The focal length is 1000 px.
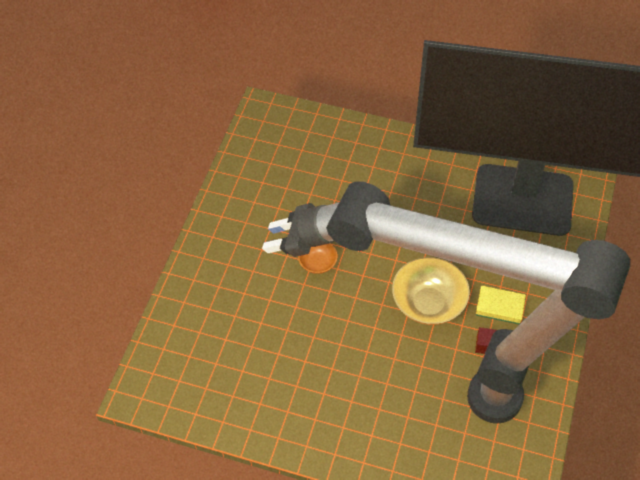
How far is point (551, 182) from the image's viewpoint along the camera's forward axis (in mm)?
2282

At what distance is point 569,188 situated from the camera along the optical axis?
2.272 metres

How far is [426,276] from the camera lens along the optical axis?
2.145 metres

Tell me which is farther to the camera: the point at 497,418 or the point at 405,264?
the point at 405,264

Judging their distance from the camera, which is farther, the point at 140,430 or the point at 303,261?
the point at 303,261

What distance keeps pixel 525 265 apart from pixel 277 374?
0.671m

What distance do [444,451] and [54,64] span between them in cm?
240.6

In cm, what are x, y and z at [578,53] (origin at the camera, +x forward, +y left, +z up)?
(370.8, -96.0, 69.3)

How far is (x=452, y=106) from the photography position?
6.693ft

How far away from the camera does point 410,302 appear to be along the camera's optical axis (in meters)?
2.121

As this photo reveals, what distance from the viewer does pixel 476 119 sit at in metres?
2.060

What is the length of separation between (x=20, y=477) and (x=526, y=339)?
1733 millimetres

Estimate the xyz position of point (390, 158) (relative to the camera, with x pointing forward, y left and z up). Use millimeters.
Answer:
(2339, -165, 191)

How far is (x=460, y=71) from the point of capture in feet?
6.402

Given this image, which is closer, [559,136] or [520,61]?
[520,61]

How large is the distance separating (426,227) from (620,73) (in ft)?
1.767

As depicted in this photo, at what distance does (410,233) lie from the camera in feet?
5.451
